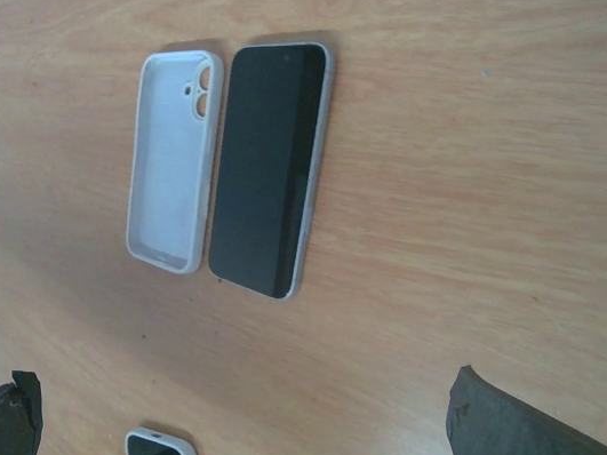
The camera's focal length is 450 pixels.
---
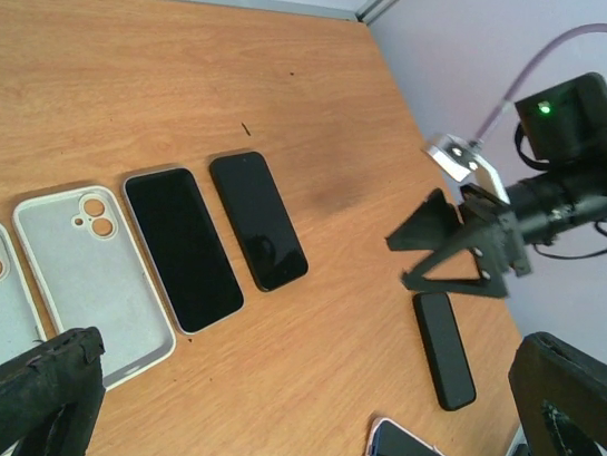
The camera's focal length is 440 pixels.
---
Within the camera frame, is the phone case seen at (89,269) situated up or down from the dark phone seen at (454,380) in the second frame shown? Up
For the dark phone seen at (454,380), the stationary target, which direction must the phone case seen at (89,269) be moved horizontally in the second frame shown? Right
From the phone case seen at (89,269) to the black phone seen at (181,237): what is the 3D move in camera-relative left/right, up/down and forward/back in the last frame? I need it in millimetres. Right by 55mm, then up by 19mm, then forward by 57mm
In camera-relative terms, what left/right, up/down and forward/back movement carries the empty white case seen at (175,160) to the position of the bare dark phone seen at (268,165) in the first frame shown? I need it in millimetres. Right by 64mm, then down by 14mm, then back by 57mm
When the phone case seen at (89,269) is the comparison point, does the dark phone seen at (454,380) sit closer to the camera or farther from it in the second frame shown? Farther
